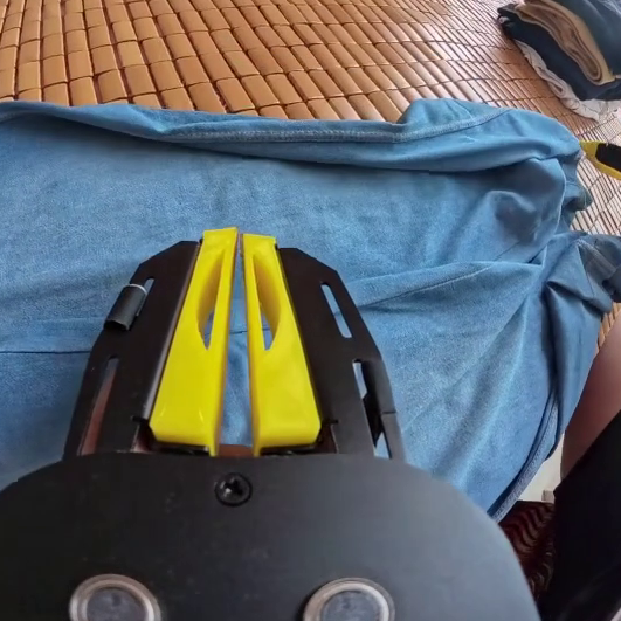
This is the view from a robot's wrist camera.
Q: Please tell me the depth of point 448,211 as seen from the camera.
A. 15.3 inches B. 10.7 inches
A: B
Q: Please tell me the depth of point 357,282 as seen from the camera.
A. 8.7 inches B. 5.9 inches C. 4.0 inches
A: A
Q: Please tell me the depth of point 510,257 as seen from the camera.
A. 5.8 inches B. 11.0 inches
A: B
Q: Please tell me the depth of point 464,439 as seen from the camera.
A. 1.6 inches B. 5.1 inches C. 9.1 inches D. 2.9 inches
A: C
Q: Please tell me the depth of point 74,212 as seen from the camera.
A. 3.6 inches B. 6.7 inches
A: B
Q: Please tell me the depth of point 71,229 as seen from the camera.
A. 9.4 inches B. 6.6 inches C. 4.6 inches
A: B
